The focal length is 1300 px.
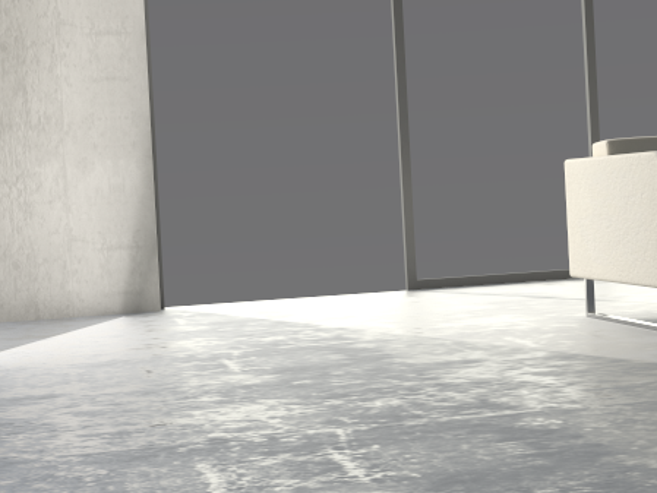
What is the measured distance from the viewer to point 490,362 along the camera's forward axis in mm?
3751

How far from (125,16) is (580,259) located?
2530 mm

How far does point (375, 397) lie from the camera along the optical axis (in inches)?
127

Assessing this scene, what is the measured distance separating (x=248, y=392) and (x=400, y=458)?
100cm

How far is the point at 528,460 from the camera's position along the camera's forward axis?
2401 mm

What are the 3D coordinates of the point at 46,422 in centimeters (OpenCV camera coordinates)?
(-68, 42, 312)

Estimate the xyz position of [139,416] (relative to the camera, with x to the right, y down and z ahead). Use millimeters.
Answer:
(-453, 407, 3132)

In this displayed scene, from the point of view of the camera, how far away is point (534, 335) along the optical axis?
4338 millimetres

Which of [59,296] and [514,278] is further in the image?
[514,278]

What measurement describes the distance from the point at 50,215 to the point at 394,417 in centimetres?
342

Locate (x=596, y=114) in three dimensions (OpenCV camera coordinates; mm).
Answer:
(1391, -685, 6714)

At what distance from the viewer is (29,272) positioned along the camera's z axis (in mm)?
5973

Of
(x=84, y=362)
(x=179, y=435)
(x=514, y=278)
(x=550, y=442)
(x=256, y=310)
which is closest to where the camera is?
(x=550, y=442)

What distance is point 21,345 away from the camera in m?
4.89

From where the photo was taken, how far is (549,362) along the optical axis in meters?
3.69

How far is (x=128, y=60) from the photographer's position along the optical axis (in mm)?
6039

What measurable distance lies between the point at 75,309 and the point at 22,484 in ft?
12.0

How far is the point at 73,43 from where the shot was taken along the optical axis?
19.6 ft

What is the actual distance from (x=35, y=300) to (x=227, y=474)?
3.75 m

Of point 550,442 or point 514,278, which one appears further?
point 514,278

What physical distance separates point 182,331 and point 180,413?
1.98 meters

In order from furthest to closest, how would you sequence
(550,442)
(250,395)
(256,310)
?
(256,310), (250,395), (550,442)

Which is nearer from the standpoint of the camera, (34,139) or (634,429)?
(634,429)
